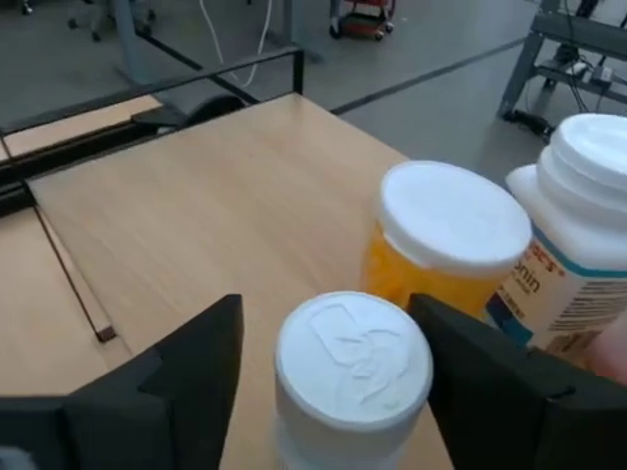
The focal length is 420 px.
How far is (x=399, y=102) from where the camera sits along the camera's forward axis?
2.48 meters

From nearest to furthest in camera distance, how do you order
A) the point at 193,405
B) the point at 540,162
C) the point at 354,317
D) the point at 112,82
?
the point at 193,405 < the point at 354,317 < the point at 540,162 < the point at 112,82

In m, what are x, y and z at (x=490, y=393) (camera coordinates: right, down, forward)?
(0.029, 0.026, 0.072)

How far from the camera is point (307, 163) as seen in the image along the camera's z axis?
0.26 meters

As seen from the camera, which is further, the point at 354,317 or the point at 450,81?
the point at 450,81

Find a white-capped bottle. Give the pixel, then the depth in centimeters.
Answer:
(352, 355), 8.7 centimeters

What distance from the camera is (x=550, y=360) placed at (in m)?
0.07

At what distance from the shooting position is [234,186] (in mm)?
238

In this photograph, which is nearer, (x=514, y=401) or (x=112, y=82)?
(x=514, y=401)

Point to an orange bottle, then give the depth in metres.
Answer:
(448, 248), 0.118 metres

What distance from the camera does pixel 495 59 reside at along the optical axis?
304.3 cm

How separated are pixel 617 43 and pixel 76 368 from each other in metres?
2.23

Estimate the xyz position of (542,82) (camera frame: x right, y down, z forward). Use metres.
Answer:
(1.363, -0.909, 2.622)

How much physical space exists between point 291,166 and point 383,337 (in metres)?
0.18

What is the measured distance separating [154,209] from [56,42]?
10.894 feet

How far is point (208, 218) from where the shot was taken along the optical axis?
21.7 cm

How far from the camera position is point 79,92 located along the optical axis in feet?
7.47

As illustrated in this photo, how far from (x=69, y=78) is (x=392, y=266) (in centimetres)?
284.3

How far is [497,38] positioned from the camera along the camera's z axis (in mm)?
3364
